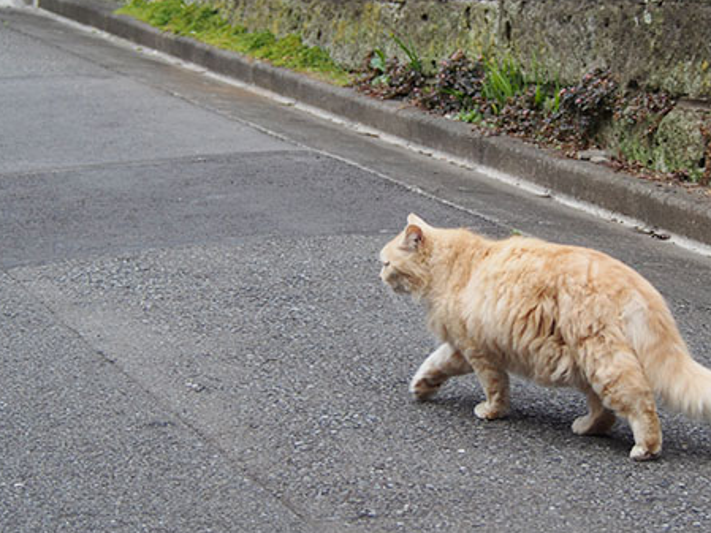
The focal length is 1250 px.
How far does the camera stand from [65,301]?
19.0 ft

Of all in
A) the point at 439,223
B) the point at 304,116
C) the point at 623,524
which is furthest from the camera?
the point at 304,116

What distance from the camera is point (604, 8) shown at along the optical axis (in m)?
8.67

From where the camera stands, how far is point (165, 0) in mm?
14669

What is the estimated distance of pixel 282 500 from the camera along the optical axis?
3851 mm

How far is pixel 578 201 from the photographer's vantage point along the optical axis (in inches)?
318

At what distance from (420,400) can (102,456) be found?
125cm

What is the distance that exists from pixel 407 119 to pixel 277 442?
5708mm

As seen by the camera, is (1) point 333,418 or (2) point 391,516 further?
(1) point 333,418

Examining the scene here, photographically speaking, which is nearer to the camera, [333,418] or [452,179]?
[333,418]

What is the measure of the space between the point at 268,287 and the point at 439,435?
185 centimetres

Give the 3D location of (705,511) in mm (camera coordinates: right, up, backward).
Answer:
(1068, -749, -3806)

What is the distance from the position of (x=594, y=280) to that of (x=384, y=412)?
0.94m

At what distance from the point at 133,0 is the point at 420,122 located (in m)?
6.79

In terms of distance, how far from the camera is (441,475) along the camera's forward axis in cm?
406

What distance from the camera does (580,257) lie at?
14.4ft

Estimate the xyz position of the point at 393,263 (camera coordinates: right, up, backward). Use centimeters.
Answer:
(14, 1, -478)

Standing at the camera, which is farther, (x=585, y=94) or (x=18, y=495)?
(x=585, y=94)

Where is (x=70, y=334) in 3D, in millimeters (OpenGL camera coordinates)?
(-1213, -290, -5376)

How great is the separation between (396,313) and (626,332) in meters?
1.77

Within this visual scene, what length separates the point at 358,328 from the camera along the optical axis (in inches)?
219

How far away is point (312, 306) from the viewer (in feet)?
19.1

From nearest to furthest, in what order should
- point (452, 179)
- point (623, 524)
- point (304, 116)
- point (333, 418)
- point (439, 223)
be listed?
point (623, 524) → point (333, 418) → point (439, 223) → point (452, 179) → point (304, 116)
